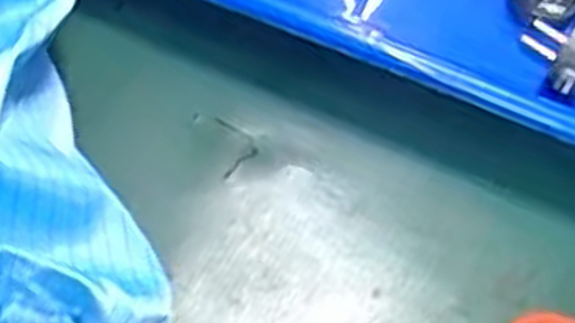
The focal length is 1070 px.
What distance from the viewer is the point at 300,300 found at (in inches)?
13.42

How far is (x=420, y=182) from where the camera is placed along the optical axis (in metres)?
0.376

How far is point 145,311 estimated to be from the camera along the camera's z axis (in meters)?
0.283

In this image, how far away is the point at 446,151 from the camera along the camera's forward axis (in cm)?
37.8

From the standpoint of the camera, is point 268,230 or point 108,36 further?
point 108,36

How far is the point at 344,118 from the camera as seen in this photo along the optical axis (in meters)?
0.383

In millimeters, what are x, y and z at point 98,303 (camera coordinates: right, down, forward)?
(-48, 36, 269)

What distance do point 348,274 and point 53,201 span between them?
0.352 feet

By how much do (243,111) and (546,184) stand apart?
0.107 m

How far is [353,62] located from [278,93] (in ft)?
0.101

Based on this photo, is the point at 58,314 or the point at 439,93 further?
the point at 439,93

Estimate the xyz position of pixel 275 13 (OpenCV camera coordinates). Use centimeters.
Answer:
(-0.4, -5.0, 36.2)

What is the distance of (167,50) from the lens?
0.389m

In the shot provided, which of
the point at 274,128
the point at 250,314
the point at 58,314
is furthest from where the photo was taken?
the point at 274,128

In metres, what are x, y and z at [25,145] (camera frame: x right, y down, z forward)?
(-0.072, -0.004, 0.288)

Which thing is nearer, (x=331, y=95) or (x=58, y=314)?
(x=58, y=314)

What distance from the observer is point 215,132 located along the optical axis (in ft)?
1.213

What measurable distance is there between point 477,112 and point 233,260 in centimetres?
9.7

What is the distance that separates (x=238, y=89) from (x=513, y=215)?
0.106 metres

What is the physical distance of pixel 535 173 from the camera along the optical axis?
0.373 metres

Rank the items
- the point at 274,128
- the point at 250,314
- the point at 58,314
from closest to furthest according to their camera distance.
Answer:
1. the point at 58,314
2. the point at 250,314
3. the point at 274,128

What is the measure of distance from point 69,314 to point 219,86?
0.133 metres

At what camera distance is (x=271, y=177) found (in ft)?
1.193
